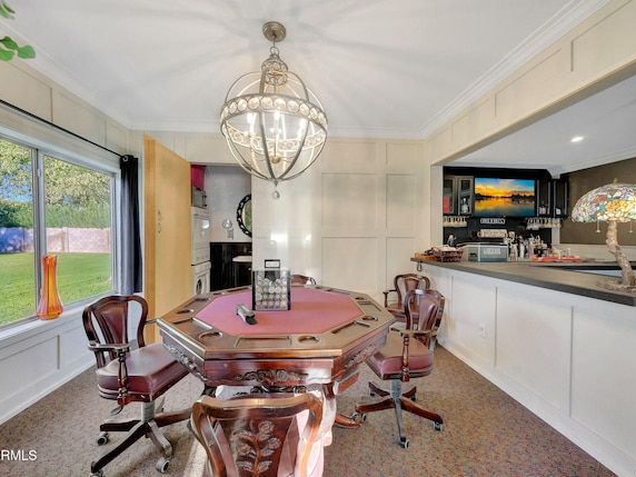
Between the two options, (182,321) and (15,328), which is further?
(15,328)

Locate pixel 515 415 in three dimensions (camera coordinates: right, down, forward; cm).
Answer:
(147, 132, 218)

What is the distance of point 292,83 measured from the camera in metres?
2.77

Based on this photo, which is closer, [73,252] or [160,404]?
[160,404]

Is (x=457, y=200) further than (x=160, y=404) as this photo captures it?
Yes

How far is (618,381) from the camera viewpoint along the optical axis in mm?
1694

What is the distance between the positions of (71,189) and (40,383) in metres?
1.76

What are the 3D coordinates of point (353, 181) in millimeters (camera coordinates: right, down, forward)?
(464, -753, 3846)

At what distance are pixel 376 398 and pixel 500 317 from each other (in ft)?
4.28

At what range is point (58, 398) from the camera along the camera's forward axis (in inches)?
90.4

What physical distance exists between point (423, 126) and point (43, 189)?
4086 mm

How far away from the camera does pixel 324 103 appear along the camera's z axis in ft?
10.1

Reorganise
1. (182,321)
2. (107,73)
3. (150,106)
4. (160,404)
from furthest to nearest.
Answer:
(150,106) > (107,73) > (160,404) > (182,321)

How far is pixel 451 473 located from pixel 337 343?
1128 mm

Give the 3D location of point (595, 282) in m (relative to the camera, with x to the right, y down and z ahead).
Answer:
(1.79, 0.29, 1.90)

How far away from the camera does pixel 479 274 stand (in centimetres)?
263

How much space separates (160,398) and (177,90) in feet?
9.10

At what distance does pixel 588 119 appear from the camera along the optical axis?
310cm

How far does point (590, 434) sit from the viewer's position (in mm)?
1824

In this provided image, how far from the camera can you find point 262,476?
3.09 feet

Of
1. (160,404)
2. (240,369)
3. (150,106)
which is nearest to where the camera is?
(240,369)

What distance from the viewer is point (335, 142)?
12.5 ft

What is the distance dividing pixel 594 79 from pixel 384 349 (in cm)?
213
